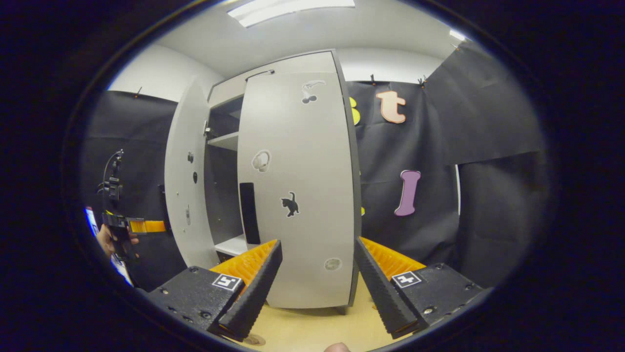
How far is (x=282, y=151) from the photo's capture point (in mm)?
334

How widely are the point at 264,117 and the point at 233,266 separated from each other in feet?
1.139

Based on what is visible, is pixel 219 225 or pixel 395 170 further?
pixel 395 170

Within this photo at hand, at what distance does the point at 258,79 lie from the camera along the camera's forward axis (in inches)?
13.26

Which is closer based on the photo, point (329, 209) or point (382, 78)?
point (329, 209)

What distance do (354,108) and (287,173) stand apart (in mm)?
791

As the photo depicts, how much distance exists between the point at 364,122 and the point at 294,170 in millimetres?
729

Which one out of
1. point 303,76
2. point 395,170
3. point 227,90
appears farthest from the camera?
point 395,170

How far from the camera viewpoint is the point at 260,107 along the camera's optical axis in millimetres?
333

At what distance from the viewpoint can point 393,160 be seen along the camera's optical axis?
0.801m

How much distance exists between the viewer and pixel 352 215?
0.350 metres

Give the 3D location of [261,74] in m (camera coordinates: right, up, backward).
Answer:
(-0.180, 0.419, -0.410)

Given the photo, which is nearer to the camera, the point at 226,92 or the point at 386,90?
the point at 226,92

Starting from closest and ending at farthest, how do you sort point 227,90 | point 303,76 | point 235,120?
point 303,76 < point 227,90 < point 235,120

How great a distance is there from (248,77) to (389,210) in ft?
3.319

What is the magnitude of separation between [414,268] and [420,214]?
0.922 m

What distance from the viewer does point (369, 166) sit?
2.756 ft

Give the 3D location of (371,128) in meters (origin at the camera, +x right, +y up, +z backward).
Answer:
(0.353, 0.344, -0.833)

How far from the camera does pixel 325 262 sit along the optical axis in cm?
35.0

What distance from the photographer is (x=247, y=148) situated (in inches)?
13.16

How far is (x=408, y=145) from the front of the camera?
771 millimetres

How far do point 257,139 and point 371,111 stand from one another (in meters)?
0.803

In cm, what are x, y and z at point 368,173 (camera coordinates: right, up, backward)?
(31.8, 3.9, -84.3)
